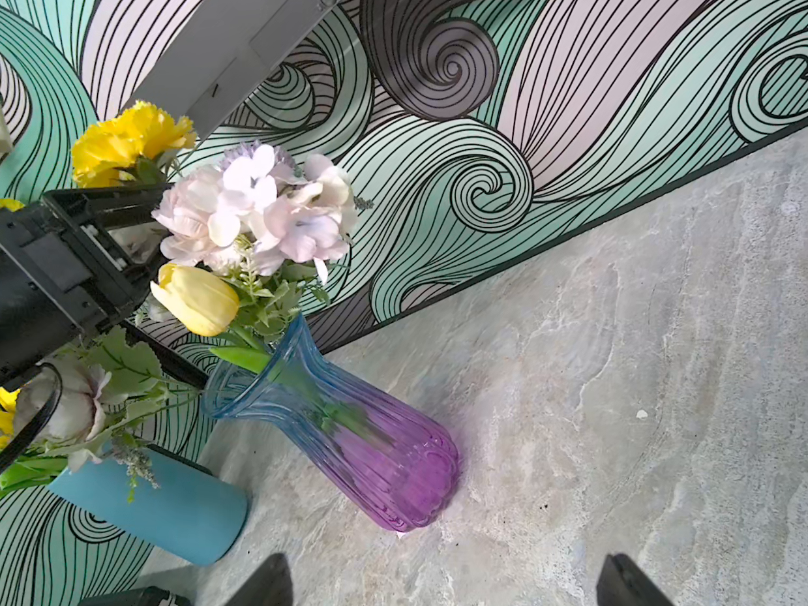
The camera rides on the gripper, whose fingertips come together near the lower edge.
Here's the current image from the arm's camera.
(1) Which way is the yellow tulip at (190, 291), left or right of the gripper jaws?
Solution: left
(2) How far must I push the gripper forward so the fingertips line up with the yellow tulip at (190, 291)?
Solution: 16.0 cm
